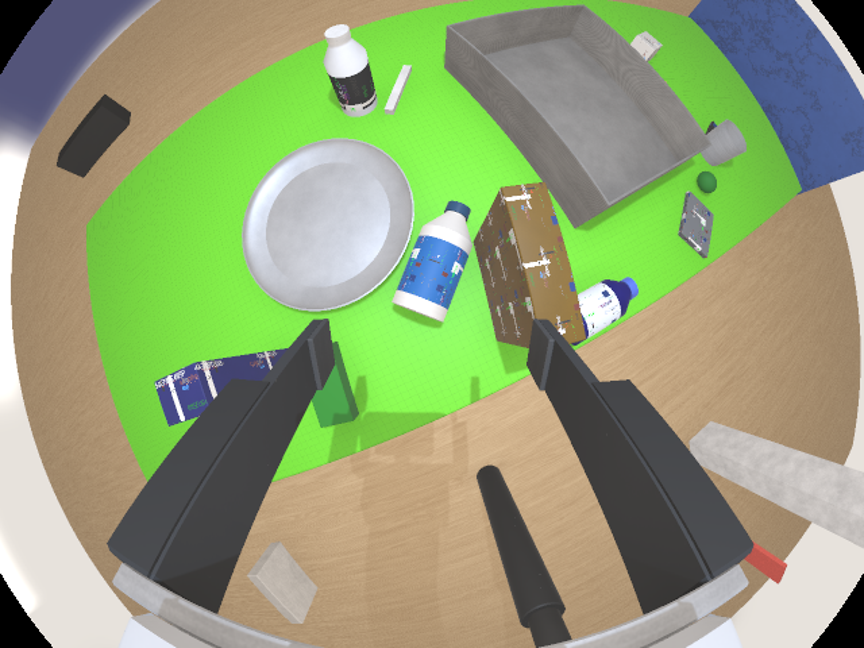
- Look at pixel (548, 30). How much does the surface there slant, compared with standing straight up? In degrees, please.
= 0
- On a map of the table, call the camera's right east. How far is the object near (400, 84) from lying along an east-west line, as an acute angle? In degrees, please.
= 77
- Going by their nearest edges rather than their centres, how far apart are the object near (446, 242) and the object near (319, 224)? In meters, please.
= 0.01
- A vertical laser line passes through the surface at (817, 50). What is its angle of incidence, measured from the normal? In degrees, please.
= 90
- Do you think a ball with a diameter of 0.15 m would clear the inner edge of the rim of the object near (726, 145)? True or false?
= False
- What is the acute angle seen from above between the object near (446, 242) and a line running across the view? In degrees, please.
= 69
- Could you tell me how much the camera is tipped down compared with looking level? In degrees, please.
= 90
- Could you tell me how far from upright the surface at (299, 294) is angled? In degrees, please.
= 68
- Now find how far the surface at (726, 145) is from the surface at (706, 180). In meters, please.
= 0.10
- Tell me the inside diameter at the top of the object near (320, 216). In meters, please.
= 0.24
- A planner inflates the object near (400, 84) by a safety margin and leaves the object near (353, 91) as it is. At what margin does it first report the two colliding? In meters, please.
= 0.02
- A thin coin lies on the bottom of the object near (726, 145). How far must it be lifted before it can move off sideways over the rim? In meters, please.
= 0.09
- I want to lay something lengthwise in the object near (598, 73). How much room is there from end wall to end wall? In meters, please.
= 0.34
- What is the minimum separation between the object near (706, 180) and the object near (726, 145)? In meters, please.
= 0.06
